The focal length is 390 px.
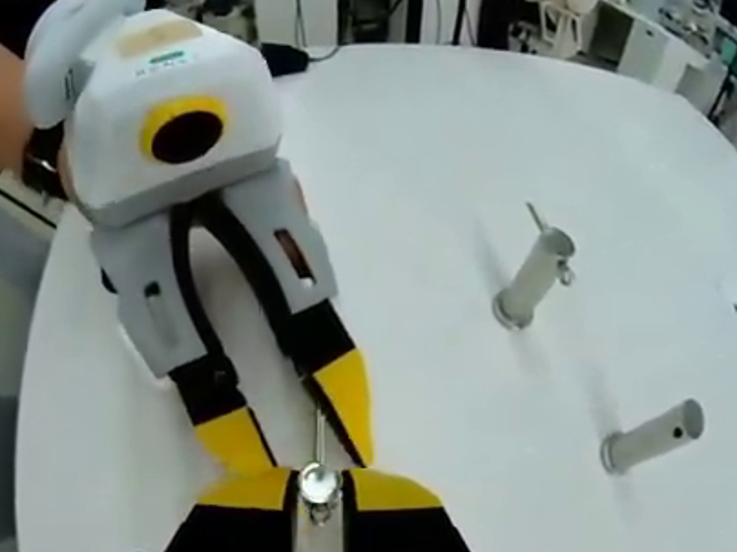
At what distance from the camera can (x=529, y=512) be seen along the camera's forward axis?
15.1cm

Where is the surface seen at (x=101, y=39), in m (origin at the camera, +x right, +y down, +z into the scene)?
(-0.076, -0.075, 0.080)

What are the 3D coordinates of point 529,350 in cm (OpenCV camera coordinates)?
(9.3, 4.1, 20.5)

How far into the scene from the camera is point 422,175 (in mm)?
287

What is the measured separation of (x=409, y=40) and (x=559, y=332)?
0.788 meters

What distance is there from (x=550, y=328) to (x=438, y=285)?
74 millimetres

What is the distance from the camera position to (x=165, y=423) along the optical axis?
16.1 centimetres

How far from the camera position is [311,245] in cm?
14.7

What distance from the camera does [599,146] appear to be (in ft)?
1.191

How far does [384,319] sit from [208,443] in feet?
0.385

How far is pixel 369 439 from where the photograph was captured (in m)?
0.138

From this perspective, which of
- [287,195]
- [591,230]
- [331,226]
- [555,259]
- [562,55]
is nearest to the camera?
[287,195]

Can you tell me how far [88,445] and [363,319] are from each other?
0.538 ft

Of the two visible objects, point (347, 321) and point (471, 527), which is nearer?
point (471, 527)

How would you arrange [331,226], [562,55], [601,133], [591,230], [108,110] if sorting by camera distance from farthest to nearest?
[562,55], [601,133], [591,230], [331,226], [108,110]

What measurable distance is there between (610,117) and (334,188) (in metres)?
0.423

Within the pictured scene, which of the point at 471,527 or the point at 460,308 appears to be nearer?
the point at 471,527

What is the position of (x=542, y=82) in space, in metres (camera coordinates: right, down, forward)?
(0.249, -0.266, 0.450)

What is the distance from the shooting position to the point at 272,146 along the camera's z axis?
123mm

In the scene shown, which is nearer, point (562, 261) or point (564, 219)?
point (562, 261)

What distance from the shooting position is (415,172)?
0.947 ft

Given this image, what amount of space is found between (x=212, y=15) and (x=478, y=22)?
1.834 metres

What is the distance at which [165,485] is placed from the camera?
0.466 feet
